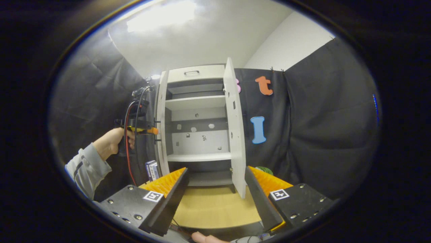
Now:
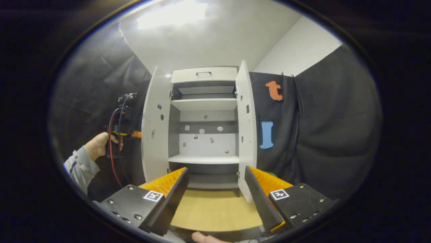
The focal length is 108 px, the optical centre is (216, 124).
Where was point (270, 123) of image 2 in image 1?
[262, 118]
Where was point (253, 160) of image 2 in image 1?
[242, 155]
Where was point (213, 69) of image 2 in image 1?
[200, 68]
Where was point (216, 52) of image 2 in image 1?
[205, 51]
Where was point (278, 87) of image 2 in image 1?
[268, 82]
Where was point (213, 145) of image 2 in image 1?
[205, 142]
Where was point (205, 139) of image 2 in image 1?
[197, 137]
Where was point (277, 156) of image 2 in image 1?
[271, 150]
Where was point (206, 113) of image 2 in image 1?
[196, 111]
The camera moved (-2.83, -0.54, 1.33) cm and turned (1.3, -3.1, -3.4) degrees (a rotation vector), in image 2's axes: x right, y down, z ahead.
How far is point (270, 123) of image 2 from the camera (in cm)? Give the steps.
Same point in image 1: (262, 118)
Lens distortion: too large to triangulate
Depth by eye ≈ 106.4 cm
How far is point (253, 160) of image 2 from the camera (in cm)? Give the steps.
Same point in image 1: (242, 155)
Lens distortion: too large to triangulate
Depth by eye ≈ 40.2 cm
